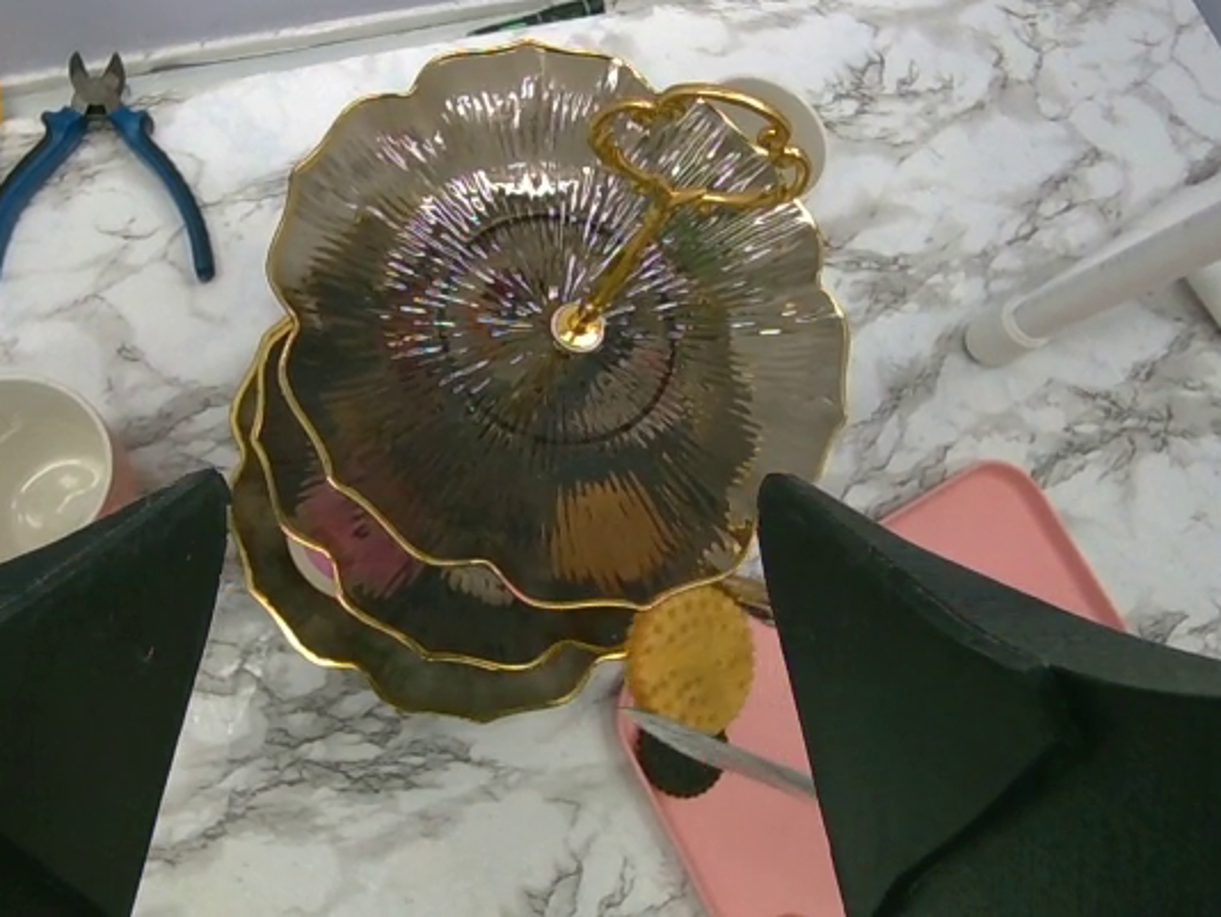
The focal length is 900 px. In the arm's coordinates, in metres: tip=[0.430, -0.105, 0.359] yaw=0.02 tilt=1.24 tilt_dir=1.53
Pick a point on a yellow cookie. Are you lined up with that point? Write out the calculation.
Yellow cookie: at (689, 648)
Going straight down, the gripper lands at: (439, 569)
Gap right in the image: about 0.083 m
Gap up in the image: about -0.016 m
Image right, in the arm's axes = (cos(yaw), sin(yaw)) = (cos(0.02), sin(0.02)) = (1.000, 0.020)
Image up, in the arm's axes = (-sin(yaw), cos(yaw)) = (-0.020, 1.000)
Move = gap right * image right + gap up * image up = 0.083 * (1.000, 0.020) + (-0.016) * (-0.020, 1.000) = (0.083, -0.014) m
New position = tip + move = (0.430, -0.105) + (0.083, -0.014) = (0.513, -0.119) m
Distance to move = sqrt(0.083^2 + (-0.014)^2) = 0.084 m
Lined up (within 0.02 m)? 0.084 >= 0.02, so no
